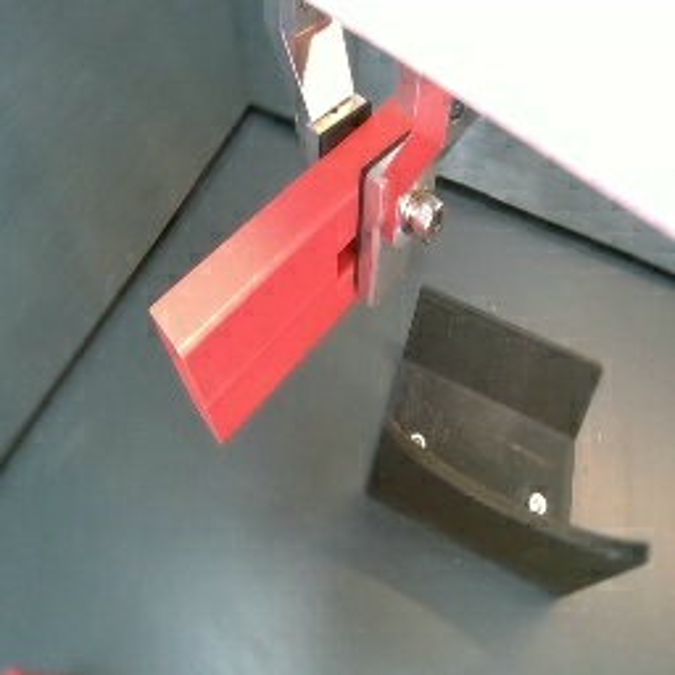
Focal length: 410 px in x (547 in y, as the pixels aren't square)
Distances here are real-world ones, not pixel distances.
The spot at (x=196, y=618) lies at a distance from the spot at (x=162, y=98) of about 29.2 centimetres.
In the real scene, the spot at (x=241, y=135) and the spot at (x=615, y=568) are separated by 37.4 centimetres, point to point.
Looking at the spot at (x=420, y=48) and the spot at (x=112, y=249), the camera sits closer to the spot at (x=420, y=48).
